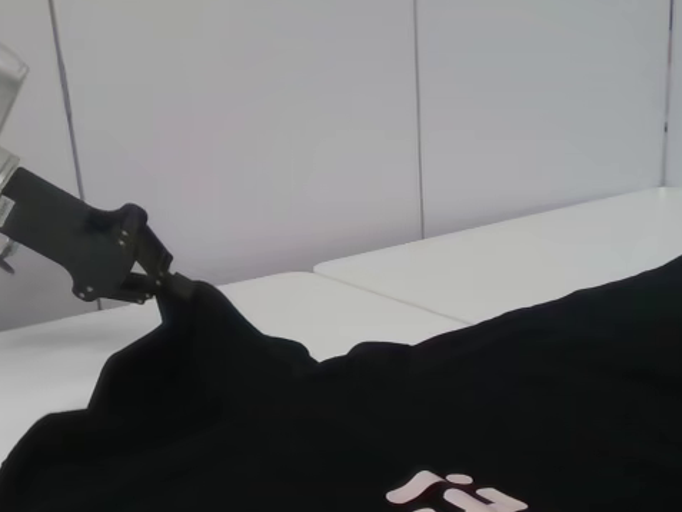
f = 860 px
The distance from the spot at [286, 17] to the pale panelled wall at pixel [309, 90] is 7.8 cm.
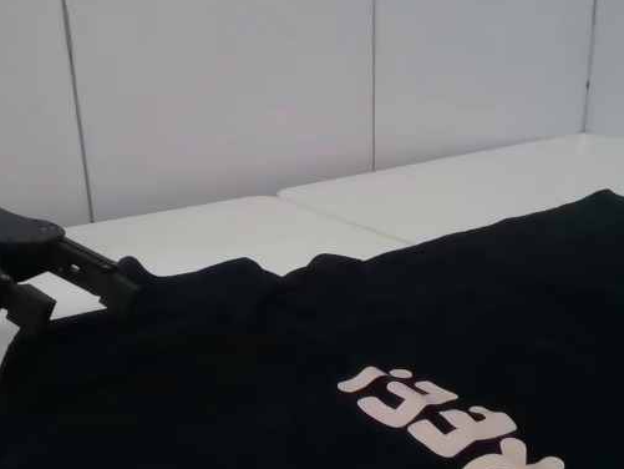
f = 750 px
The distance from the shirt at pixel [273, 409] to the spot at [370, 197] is 51.4 cm.
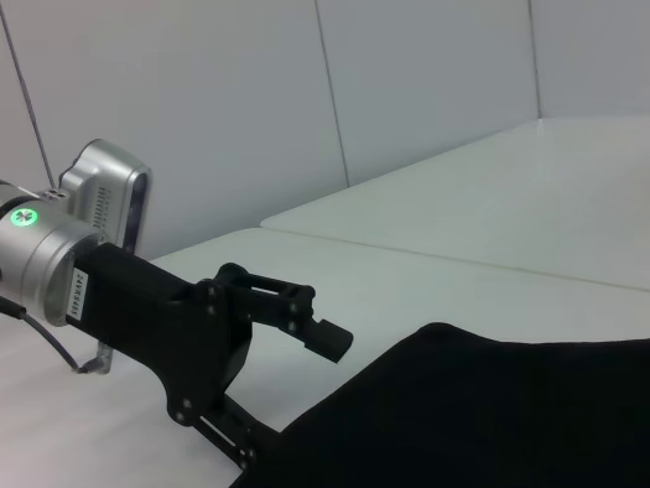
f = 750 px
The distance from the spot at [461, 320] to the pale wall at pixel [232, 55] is 55.0 cm.
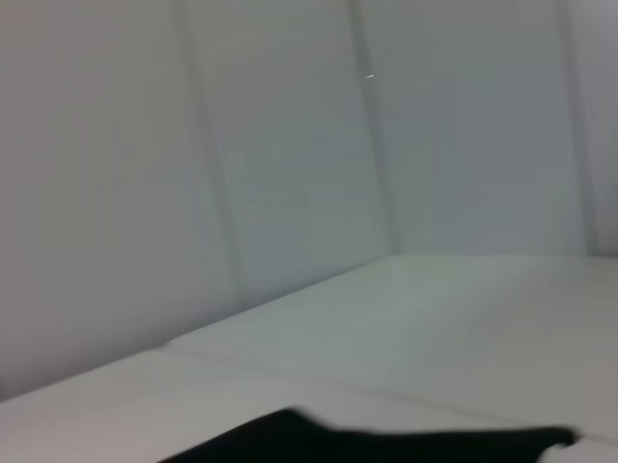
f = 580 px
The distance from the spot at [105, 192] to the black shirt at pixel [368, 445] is 56.1 cm.
